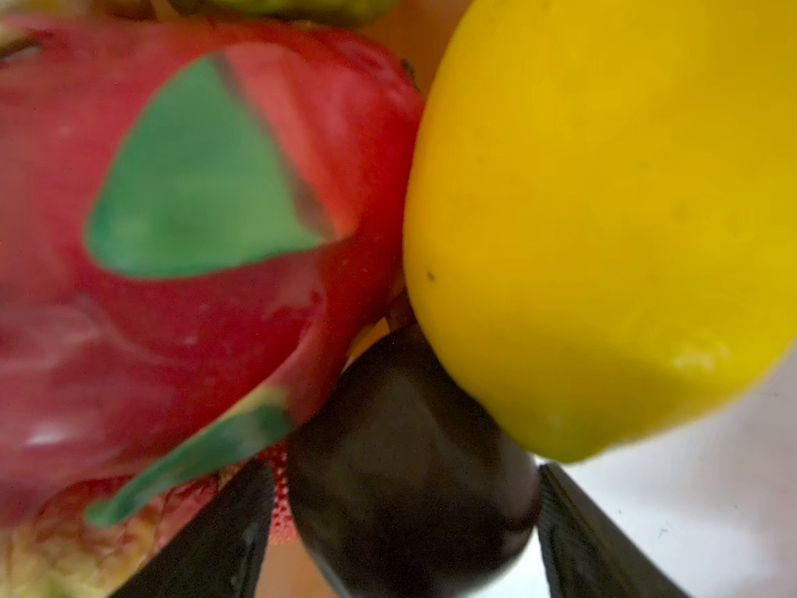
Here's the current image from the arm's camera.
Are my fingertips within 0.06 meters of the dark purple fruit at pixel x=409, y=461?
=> yes
